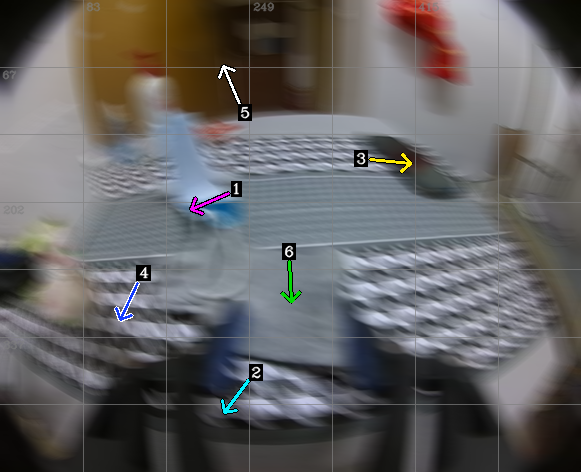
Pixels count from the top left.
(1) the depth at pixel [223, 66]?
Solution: 2363 millimeters
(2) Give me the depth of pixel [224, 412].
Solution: 90 millimeters
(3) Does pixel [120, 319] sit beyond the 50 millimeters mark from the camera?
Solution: yep
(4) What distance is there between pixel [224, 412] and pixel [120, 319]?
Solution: 102 millimeters
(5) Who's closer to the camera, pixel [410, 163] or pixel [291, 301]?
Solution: pixel [291, 301]
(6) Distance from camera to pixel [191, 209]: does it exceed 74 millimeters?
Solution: yep
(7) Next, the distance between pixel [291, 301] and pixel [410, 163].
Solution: 247 millimeters
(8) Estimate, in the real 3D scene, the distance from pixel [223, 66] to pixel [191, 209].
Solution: 3534 millimeters
